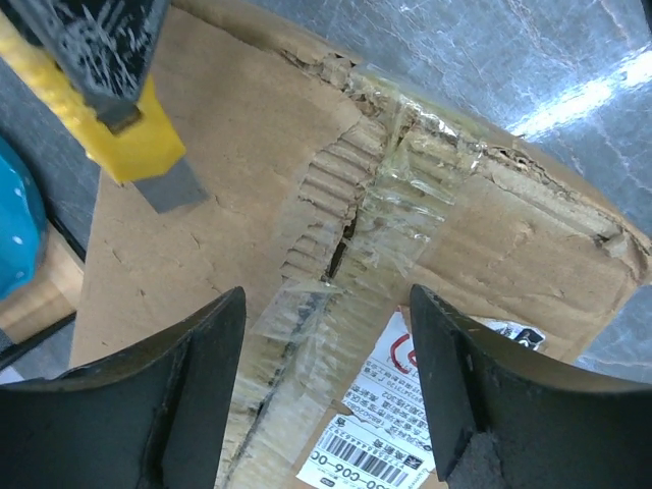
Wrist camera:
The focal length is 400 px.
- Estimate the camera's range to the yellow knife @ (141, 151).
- about 4.2 in
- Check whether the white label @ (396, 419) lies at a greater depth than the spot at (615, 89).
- no
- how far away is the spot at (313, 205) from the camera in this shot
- about 5.3 in
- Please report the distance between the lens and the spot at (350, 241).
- about 5.4 in
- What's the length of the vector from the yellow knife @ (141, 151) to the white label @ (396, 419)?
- about 5.5 in
